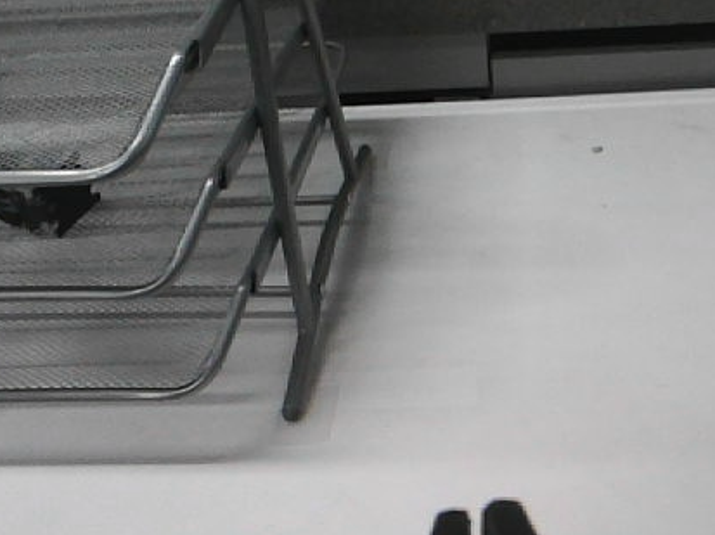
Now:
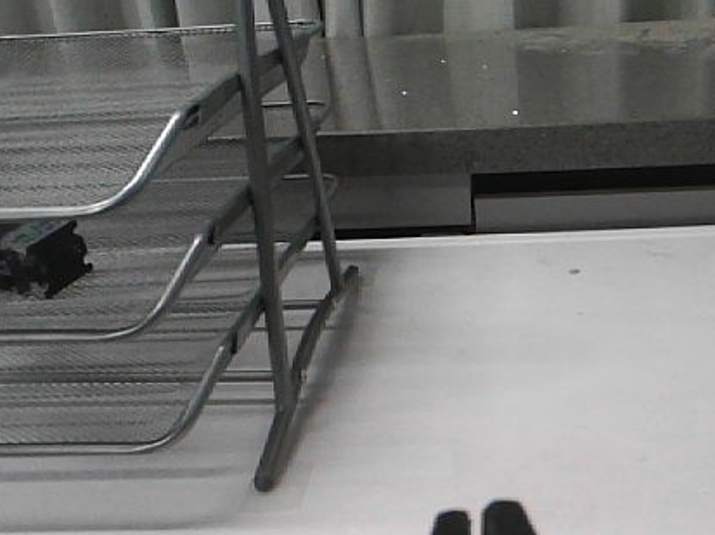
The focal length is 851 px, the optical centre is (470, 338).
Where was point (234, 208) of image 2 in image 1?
[242, 141]
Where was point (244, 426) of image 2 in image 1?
[268, 345]
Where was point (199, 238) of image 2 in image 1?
[210, 182]
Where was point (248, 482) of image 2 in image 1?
[276, 410]
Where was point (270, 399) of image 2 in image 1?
[292, 315]
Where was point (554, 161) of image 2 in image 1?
[579, 20]
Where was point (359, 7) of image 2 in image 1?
out of view
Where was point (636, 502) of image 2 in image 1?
[657, 437]
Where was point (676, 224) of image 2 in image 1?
[707, 85]
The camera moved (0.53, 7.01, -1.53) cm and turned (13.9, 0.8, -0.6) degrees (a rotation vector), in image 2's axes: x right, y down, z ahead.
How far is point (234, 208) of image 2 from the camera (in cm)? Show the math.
Same point in image 1: (242, 141)
Lens distortion: small
Corrected for the turn = (242, 141) rotated by (-13.9, -0.8, 0.6) degrees = (236, 348)
Parallax in y = 348 - 208 = 140 px
Pixels from centre = 348 - 338 = 10 px
Depth = (focal length * move down - pixels from centre * move ahead) / parallax = (851 * 7.01 - 10 * (-1.53)) / 140 = (5965.51 - (-15.3)) / 140 = 5980.81 / 140 = 42.7 cm
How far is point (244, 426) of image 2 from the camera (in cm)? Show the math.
Same point in image 1: (268, 345)
Lens distortion: small
Corrected for the turn = (268, 345) rotated by (-13.9, -0.8, 0.6) degrees = (247, 554)
Parallax in y = 554 - 426 = 128 px
Pixels from centre = 554 - 338 = 216 px
Depth = (focal length * move down - pixels from centre * move ahead) / parallax = (851 * 7.01 - 216 * (-1.53)) / 128 = (5965.51 - (-330.48)) / 128 = 6295.99 / 128 = 49.2 cm
